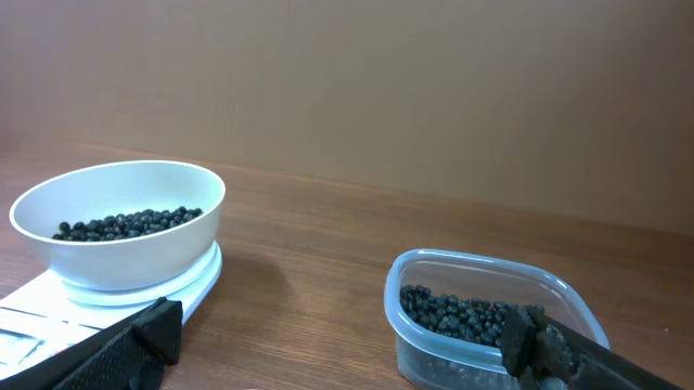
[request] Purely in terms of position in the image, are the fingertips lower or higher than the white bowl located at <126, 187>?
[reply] lower
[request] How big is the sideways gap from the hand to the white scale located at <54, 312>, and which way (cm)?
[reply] left by 24.1 cm
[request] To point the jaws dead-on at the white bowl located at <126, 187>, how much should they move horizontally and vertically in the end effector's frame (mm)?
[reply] left by 240 mm, down by 81 mm
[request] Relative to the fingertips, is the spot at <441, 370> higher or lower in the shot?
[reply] lower
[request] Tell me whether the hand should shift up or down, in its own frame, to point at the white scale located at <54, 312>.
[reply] down
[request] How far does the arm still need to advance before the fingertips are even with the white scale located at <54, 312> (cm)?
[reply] 14.9 cm
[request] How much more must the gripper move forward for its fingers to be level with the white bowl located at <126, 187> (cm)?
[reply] 27.7 cm
